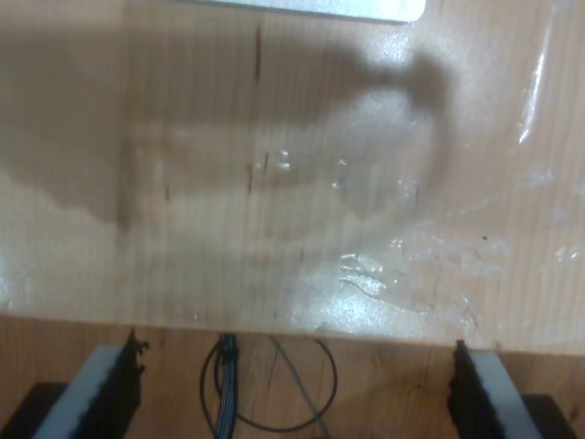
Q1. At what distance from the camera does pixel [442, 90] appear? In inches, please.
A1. About 7.3in.

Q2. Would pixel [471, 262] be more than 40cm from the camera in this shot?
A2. Nope.

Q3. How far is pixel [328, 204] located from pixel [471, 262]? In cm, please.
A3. About 5.7cm.

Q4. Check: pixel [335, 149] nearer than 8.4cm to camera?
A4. Nope.

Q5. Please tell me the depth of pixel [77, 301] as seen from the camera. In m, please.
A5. About 0.198m.

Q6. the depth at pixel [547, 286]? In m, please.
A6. About 0.207m.

